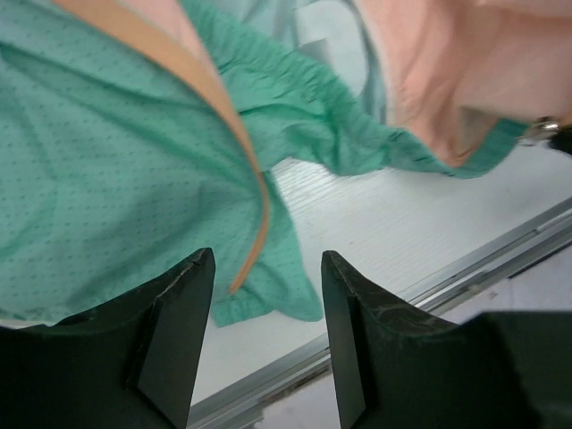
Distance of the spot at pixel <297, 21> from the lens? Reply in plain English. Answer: Around 0.236 meters.
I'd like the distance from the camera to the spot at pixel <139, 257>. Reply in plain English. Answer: Its depth is about 0.248 meters.
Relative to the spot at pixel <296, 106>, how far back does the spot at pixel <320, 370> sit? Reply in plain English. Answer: 0.095 meters behind.
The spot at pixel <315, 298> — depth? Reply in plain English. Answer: Estimated at 0.282 meters.
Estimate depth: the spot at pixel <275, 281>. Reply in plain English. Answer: About 0.274 meters.
